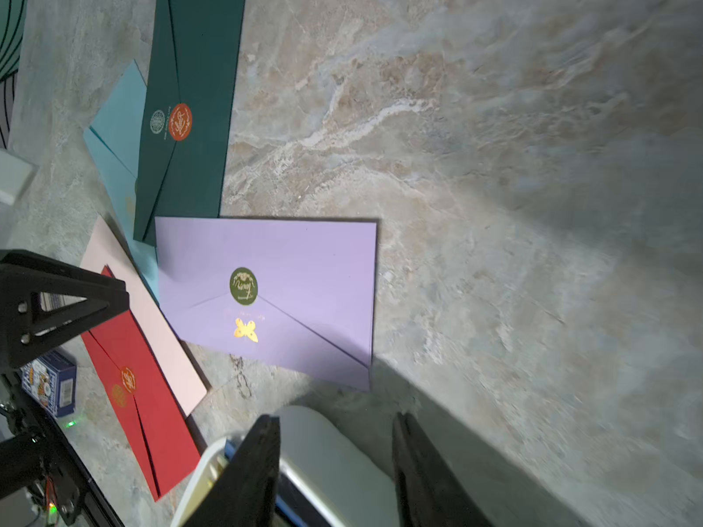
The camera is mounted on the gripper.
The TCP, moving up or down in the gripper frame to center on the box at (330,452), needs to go 92mm down.
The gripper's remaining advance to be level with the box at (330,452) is 51mm.
